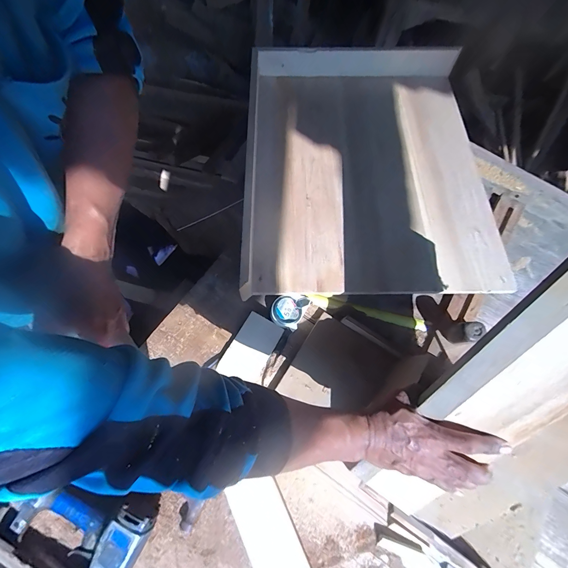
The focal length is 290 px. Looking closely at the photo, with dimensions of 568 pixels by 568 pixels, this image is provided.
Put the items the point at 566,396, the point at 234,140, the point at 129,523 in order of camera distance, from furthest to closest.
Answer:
the point at 234,140 → the point at 129,523 → the point at 566,396

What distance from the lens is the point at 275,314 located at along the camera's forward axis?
0.52m

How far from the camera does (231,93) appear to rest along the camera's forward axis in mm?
1469

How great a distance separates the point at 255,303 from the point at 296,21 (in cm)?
134.7

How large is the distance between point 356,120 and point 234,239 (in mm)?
740

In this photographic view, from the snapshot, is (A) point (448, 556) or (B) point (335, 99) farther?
(B) point (335, 99)

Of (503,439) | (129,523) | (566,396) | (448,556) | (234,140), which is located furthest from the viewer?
(234,140)

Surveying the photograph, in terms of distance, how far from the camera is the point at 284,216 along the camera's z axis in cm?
60.7

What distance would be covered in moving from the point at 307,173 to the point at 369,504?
0.62m

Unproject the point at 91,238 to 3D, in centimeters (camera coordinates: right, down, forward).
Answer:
(-19.7, -4.7, 29.4)

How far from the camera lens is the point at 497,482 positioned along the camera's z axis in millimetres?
359

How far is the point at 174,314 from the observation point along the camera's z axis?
1.786 feet

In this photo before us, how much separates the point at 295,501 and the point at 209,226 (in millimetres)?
1074

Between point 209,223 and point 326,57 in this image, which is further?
point 209,223

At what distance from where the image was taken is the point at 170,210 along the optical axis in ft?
4.11

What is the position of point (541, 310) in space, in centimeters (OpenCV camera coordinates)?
(24.5, 2.5, 27.2)

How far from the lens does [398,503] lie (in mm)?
410

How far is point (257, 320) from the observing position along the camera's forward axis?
0.53 metres

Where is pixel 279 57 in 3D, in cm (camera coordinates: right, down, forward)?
(-1.1, -52.3, 66.0)

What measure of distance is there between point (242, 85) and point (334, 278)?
1.37 meters

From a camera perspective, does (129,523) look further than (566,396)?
Yes

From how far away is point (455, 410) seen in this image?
333 mm

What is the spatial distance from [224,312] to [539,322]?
452mm
